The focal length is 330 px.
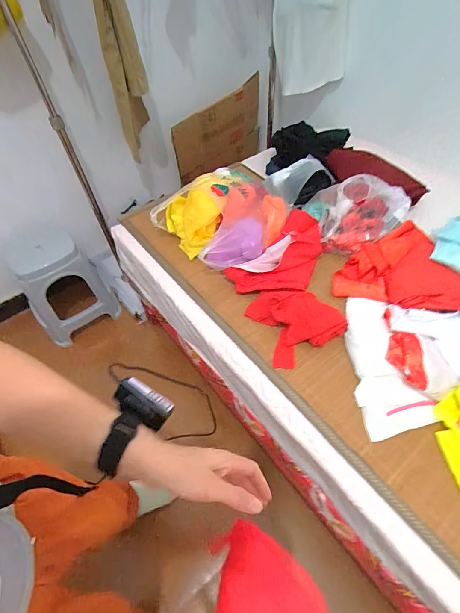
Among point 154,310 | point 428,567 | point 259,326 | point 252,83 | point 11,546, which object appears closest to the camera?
point 11,546

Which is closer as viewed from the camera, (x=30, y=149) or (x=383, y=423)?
(x=383, y=423)

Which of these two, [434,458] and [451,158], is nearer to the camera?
[434,458]

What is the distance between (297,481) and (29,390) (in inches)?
31.19

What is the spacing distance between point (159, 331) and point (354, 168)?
109.3 cm

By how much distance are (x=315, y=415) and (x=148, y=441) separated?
49.1 centimetres

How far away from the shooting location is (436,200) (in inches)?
80.73

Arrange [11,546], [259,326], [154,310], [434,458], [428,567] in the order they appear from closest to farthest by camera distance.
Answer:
[11,546], [428,567], [434,458], [259,326], [154,310]

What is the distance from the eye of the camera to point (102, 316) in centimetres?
159.9

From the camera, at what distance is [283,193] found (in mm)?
1139

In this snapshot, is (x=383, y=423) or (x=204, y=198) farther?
(x=204, y=198)

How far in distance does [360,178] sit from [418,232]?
0.764 ft

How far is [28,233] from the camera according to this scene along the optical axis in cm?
132.3

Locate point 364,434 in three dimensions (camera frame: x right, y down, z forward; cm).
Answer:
(29.8, 28.5, 72.6)

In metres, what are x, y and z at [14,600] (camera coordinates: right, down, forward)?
(-0.211, 0.288, 0.320)

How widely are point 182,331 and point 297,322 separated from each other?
0.398m

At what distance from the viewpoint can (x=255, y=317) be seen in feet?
2.983

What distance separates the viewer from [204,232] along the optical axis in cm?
100.6

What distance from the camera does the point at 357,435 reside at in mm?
728

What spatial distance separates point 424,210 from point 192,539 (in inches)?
89.17

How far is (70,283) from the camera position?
55.54 inches

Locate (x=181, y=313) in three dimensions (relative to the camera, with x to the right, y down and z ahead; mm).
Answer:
(-143, 21, 967)

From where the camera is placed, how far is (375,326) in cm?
83.9
